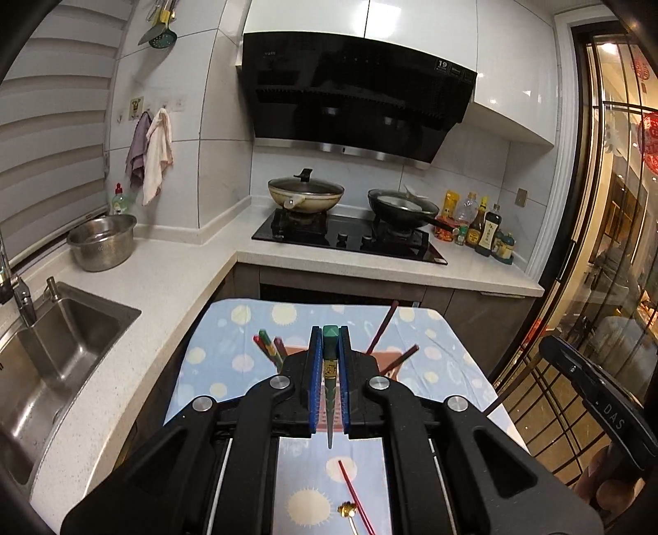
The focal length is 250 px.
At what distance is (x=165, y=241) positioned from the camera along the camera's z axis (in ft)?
2.531

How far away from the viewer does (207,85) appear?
56.3 centimetres

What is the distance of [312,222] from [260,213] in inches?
11.34

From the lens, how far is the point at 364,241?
944 mm

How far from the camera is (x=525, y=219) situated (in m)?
1.014

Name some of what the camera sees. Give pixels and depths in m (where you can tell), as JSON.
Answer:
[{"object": "sink", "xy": [54, 350]}, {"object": "small gold spoon", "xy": [348, 510]}, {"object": "steel bowl", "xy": [103, 241]}, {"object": "green chopstick", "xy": [329, 395]}, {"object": "pink utensil holder", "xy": [391, 354]}, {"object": "table", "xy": [461, 362], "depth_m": 0.546}]

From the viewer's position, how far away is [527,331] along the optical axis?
984 millimetres

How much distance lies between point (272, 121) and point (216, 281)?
0.803 m

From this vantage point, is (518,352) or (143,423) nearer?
(143,423)

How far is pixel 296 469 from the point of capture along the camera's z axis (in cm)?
29.3

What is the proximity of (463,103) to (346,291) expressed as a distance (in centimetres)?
87.4

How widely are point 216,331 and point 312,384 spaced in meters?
0.534

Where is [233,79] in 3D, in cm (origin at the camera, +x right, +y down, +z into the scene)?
(-36.8, -71.5, 71.8)

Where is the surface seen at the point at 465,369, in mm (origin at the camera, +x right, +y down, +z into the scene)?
(336, 254, 526)

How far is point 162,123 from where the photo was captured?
578mm

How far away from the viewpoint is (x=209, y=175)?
773 millimetres

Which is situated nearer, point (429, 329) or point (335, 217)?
point (429, 329)

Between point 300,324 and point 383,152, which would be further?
point 383,152
